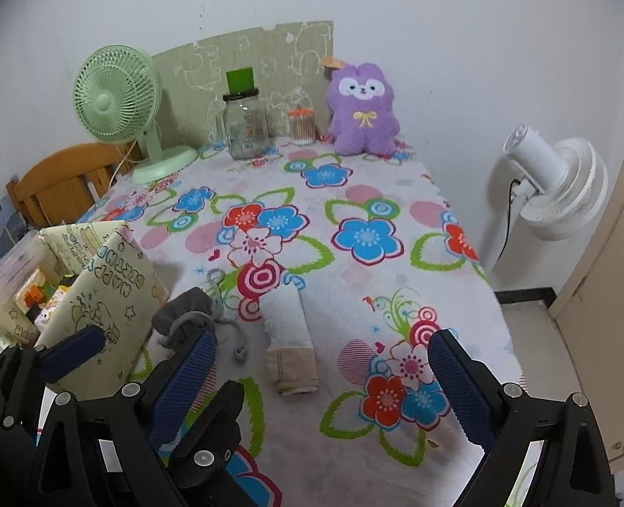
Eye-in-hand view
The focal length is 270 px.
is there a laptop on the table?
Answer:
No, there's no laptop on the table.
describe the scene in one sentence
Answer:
Black gripper fingers reach toward a table with a floral cloth, holding a fan, a glass jar, a plush toy, a patterned box, a grey pouch and a folded cloth, with a white fan off to the right.
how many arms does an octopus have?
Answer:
An octopus has eight arms.
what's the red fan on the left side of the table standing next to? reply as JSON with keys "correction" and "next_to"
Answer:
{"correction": "the fan on the left is light green, not red", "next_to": "a wooden chair back and a glass jar"}
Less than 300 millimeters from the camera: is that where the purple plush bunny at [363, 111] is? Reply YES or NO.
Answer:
NO
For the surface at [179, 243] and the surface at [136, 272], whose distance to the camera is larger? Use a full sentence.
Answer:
Measured from the camera, the farther of the surface at [179, 243] and the surface at [136, 272] is the surface at [179, 243].
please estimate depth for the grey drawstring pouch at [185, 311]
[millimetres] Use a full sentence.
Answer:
Seen from the camera, the grey drawstring pouch at [185, 311] lies at a depth of 202 millimeters.
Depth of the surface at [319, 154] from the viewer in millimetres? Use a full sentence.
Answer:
The estimated depth of the surface at [319, 154] from the camera is 511 millimeters.
